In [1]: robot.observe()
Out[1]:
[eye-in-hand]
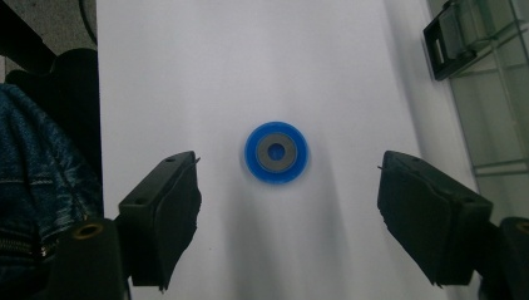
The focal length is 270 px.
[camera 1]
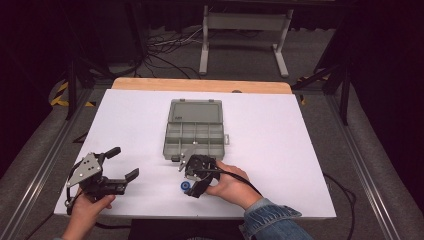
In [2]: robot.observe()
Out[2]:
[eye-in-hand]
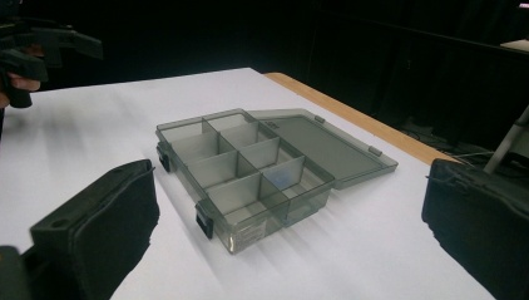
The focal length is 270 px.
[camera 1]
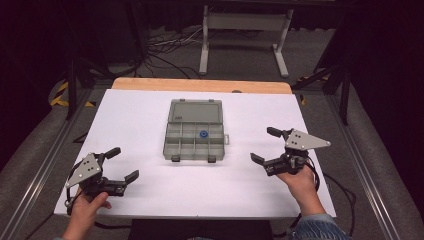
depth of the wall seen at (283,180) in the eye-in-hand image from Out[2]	12.5 inches.
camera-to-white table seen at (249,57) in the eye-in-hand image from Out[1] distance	5.5 inches.
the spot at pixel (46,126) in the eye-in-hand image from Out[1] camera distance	8.8 inches.
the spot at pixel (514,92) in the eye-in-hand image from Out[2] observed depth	59.4 inches.
